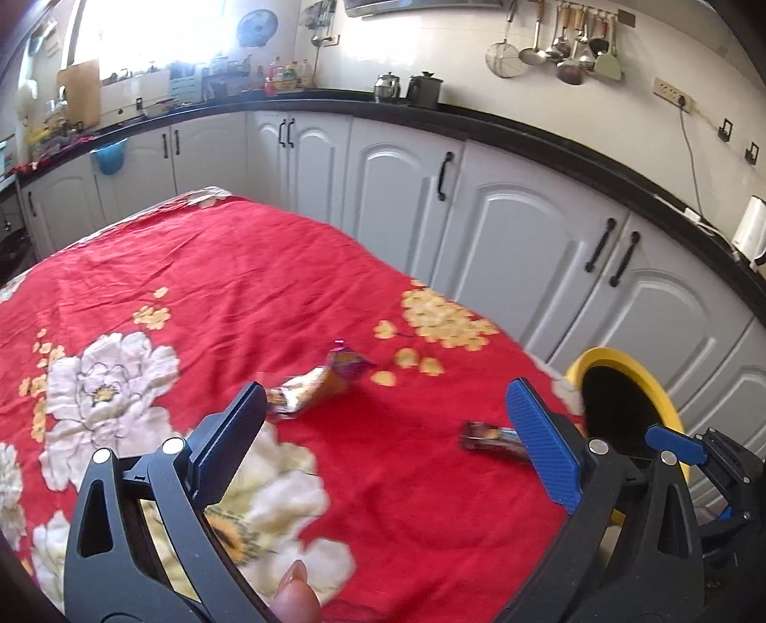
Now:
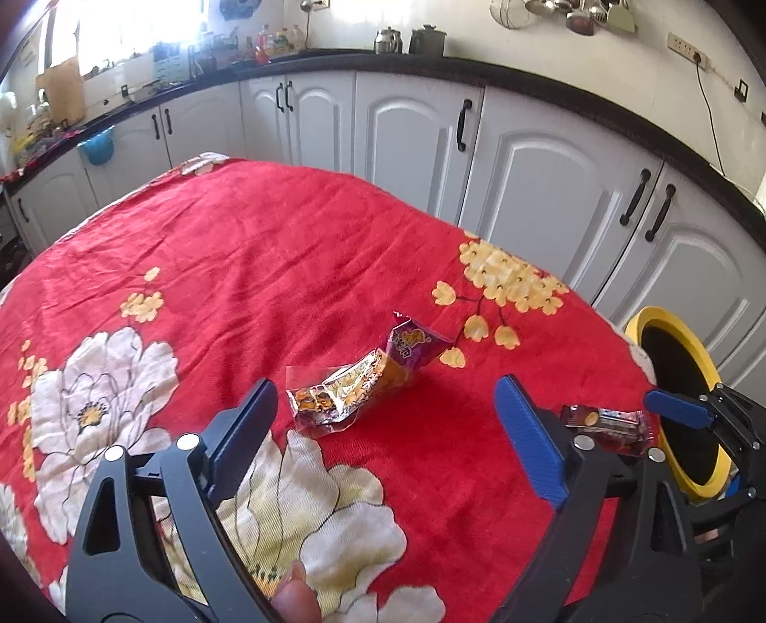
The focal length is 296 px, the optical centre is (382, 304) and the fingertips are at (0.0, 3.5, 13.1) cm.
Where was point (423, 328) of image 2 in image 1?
[362, 354]
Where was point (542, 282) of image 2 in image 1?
[471, 324]
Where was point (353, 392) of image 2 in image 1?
[303, 393]
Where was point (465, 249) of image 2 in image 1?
[409, 296]
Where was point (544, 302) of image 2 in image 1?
[470, 340]
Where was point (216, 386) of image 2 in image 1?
[207, 381]
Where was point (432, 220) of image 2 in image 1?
[388, 270]
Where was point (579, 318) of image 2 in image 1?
[501, 356]
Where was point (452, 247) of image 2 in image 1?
[398, 293]
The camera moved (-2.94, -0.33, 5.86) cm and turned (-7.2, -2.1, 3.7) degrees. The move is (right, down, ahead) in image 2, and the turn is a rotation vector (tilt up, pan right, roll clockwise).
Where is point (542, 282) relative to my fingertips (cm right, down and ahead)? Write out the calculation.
Match in image 1: (471, 324)
Lens distortion: too large to triangulate
Estimated depth ~ 19.9 cm
Right of the camera ~ 12.0 cm
Down from the camera ~ -1.7 cm
From the fingertips = (right, down, depth) - fingertips = (12.0, -1.7, 19.9) - (0.0, 3.5, 13.1) = (12.0, -5.2, 6.8) cm
Would closing now pinch that exact spot? no
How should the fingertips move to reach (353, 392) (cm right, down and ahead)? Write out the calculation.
Match in image 1: (303, 393)
Lens distortion: too large to triangulate
Estimated depth ~ 13.5 cm
Right of the camera = (x - centre x) * depth / focal length = (353 - 382) * 13.5 / 296 = -1.3 cm
Down from the camera = (y - centre y) * depth / focal length = (392 - 304) * 13.5 / 296 = 4.0 cm
From the fingertips = (right, down, depth) - fingertips = (-1.3, 4.0, 13.5) - (0.0, 3.5, 13.1) = (-1.3, 0.5, 0.4) cm
Would closing now pinch that exact spot? yes
